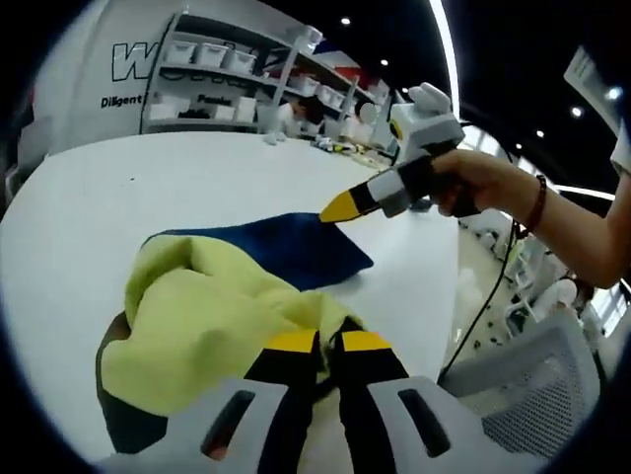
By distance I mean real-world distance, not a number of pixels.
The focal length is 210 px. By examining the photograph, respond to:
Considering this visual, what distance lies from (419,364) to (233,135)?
113.0 cm

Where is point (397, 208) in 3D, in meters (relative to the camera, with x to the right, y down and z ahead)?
(0.077, -0.028, 0.197)

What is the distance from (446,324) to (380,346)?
236 mm

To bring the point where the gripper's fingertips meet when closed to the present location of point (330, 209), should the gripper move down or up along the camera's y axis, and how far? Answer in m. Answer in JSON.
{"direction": "up", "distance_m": 0.078}

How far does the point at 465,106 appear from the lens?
11.685 feet

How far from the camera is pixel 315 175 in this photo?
0.655 metres

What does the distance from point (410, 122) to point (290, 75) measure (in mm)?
3396

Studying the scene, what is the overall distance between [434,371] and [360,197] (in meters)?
0.212

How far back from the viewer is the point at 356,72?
354.2cm

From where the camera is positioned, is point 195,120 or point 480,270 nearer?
point 195,120

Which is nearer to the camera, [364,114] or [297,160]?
[297,160]

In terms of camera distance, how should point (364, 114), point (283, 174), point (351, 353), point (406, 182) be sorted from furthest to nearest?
1. point (364, 114)
2. point (283, 174)
3. point (406, 182)
4. point (351, 353)

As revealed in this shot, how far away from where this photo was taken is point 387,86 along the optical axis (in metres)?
4.097

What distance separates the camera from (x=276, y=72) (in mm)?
2172

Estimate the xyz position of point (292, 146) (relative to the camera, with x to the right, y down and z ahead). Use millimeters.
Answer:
(-147, -478, 1036)

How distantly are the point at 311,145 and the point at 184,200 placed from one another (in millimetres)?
1118

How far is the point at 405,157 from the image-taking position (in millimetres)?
201

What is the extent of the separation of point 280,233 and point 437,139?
0.200 m

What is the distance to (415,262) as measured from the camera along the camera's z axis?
1.226 feet

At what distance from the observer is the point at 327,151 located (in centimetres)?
124.8

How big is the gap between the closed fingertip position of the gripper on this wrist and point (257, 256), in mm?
128

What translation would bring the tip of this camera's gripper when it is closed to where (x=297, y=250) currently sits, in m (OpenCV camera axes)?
(-0.024, -0.035, 0.116)

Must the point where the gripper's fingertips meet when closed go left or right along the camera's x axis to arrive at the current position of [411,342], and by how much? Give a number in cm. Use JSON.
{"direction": "right", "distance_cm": 11.0}

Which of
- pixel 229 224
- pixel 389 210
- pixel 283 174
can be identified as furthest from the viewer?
pixel 283 174

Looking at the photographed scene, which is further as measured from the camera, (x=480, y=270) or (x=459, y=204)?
(x=480, y=270)

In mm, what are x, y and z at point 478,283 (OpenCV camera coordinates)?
(2389, 711, 2422)

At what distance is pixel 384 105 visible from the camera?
177.32 inches
